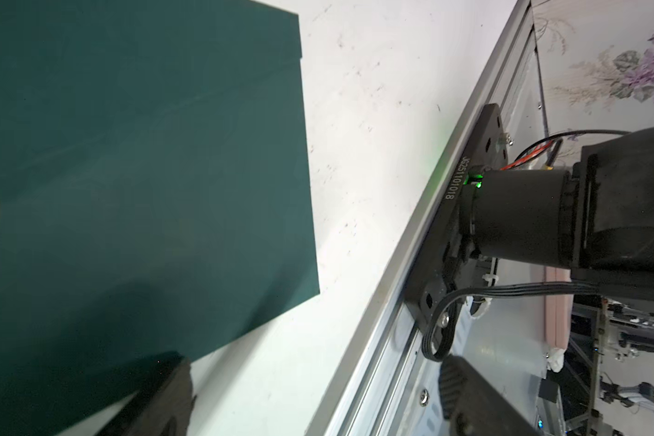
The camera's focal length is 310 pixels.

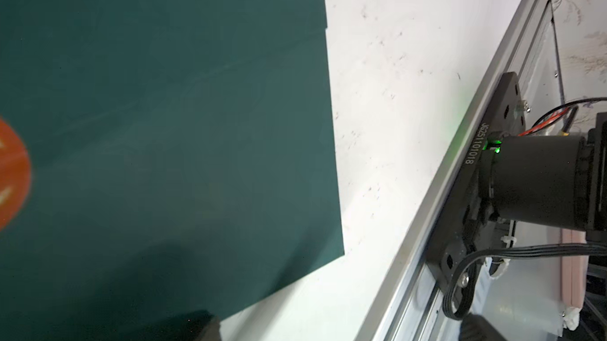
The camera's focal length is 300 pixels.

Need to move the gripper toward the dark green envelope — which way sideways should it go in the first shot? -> left
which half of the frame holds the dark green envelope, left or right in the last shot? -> left
